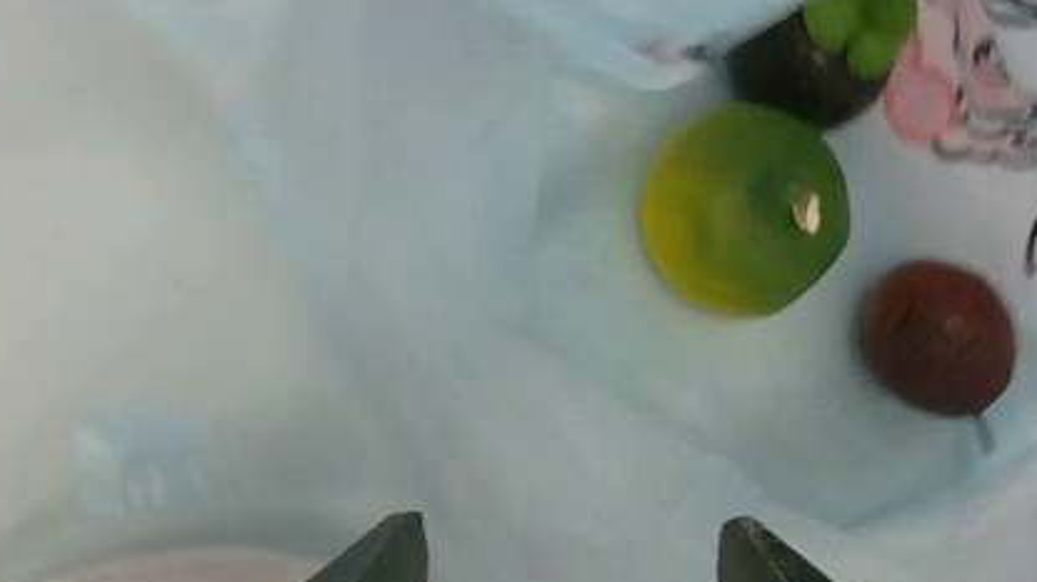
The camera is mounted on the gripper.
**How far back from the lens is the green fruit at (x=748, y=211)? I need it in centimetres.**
Maybe 34.4 centimetres.

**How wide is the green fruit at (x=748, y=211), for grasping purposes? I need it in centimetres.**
Looks like 7.6 centimetres.

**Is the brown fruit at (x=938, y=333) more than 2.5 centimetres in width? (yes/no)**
yes

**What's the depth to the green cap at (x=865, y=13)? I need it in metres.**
Close to 0.361 metres.

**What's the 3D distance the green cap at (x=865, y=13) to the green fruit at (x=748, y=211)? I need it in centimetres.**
Somewhere around 9.1 centimetres.

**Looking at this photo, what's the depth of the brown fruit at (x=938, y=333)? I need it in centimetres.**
Maybe 38.3 centimetres.

